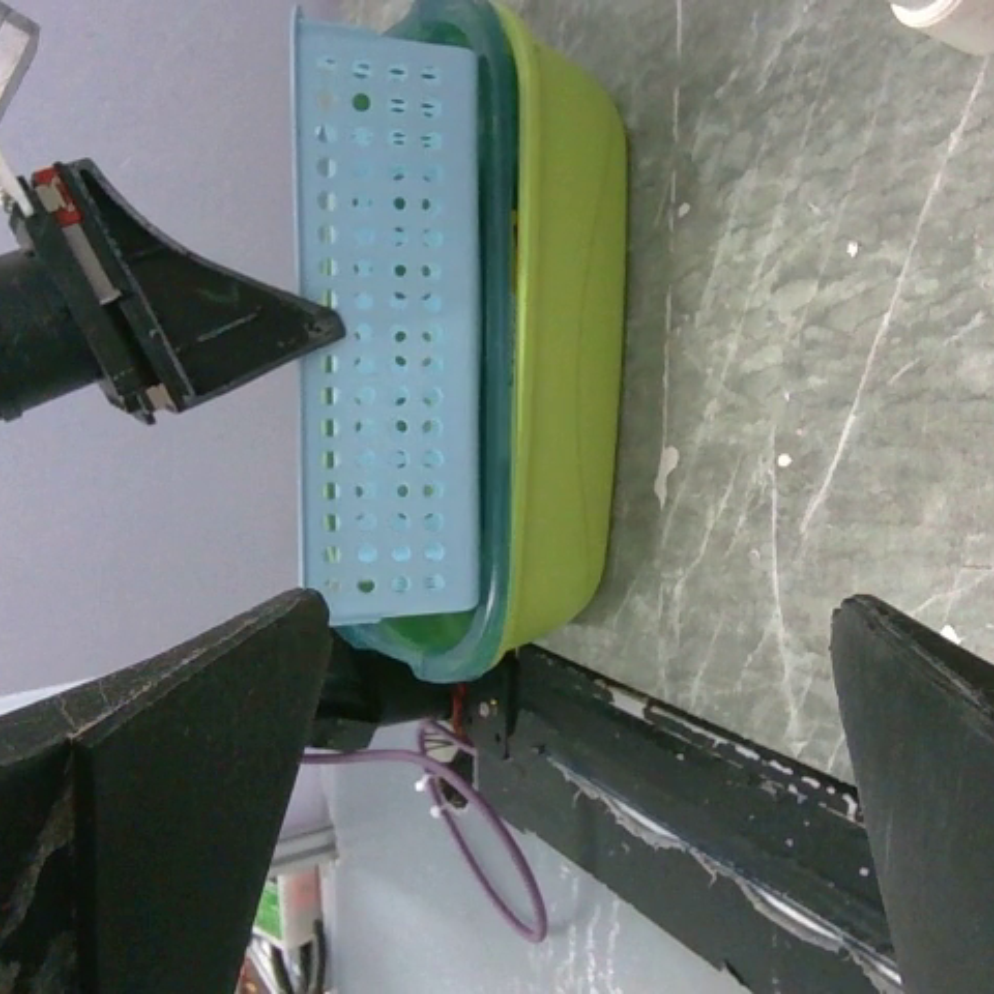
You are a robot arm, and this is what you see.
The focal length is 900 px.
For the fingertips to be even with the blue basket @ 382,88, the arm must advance 31.2 centimeters.
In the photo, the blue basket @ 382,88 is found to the left of the gripper.
